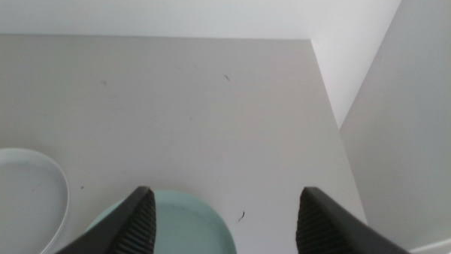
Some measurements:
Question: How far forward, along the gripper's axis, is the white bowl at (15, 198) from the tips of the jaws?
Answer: It's 28.1 centimeters.

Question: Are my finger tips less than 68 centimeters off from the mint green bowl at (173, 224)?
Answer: Yes.

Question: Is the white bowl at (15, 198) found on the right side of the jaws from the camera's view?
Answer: No.

